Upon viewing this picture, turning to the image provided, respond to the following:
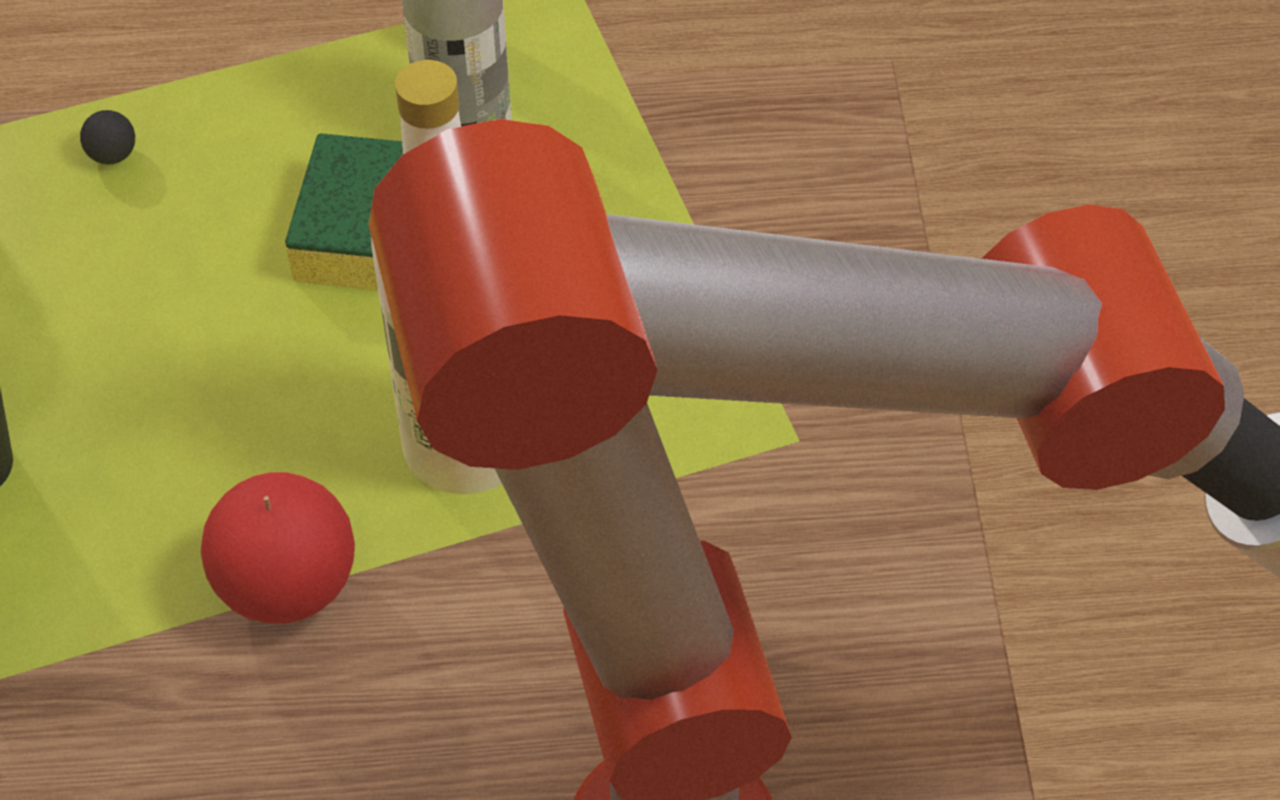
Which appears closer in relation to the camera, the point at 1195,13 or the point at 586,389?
the point at 586,389

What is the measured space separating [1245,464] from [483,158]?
0.422m

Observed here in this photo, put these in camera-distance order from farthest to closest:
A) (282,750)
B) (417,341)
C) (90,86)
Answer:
(90,86) → (282,750) → (417,341)

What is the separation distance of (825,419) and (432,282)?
0.632 m

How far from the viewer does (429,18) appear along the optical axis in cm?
139.8

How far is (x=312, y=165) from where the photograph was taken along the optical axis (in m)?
1.455

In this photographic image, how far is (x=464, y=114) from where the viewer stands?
57.54 inches

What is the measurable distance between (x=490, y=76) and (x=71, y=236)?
11.22 inches

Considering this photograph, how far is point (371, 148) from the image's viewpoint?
146.3 centimetres

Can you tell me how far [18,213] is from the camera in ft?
4.868

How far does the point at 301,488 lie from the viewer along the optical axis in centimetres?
126.9

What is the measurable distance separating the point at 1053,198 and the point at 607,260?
6.451 ft

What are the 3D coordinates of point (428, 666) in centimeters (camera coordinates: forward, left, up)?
(128.5, 11.7, -14.7)

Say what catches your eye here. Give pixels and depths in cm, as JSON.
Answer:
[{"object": "sponge", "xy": [338, 211], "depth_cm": 143.2}]

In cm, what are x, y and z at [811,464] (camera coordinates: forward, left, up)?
(136.4, -10.0, -3.8)

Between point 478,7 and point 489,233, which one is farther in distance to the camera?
point 478,7

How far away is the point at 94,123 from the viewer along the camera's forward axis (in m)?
1.483

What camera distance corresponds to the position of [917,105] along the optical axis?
2778mm
